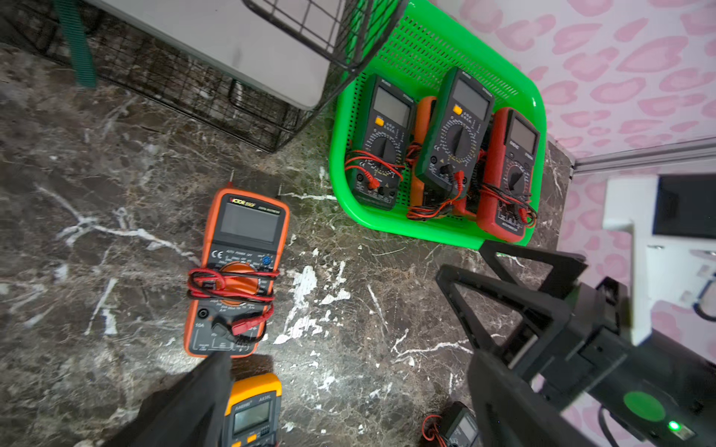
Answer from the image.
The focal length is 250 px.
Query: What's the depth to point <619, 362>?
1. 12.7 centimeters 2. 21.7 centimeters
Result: 1
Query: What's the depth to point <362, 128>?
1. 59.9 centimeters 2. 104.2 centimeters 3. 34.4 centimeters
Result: 3
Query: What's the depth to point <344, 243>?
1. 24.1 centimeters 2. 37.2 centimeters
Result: 2
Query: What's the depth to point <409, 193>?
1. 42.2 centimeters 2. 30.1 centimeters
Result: 1
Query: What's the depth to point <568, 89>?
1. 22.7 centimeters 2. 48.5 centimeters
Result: 2
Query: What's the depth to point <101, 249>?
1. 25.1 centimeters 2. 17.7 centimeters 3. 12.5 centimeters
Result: 1
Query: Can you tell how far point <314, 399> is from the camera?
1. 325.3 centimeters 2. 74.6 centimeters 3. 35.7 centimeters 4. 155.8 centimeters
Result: 3
